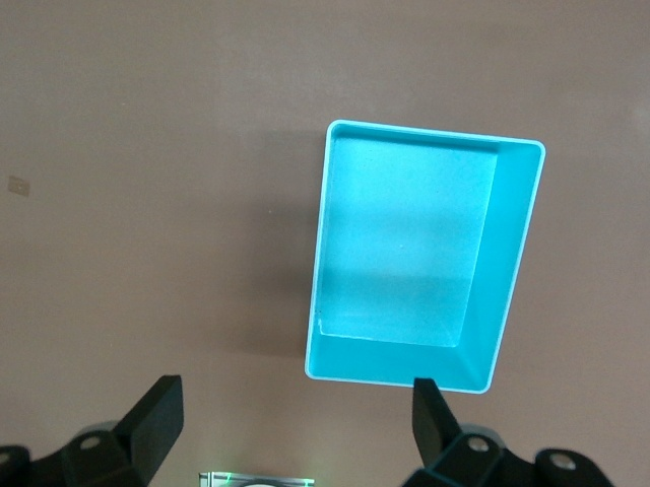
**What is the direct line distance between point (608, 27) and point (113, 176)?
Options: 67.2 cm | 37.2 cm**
67.2 cm

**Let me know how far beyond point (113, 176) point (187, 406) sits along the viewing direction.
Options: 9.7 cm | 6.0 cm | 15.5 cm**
9.7 cm

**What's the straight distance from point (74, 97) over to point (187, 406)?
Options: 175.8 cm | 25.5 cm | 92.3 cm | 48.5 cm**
48.5 cm

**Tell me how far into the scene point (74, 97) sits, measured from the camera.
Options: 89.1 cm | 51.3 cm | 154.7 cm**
51.3 cm

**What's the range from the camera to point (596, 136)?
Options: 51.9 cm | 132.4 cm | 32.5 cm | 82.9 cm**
51.9 cm

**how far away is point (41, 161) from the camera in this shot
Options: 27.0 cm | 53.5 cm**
53.5 cm

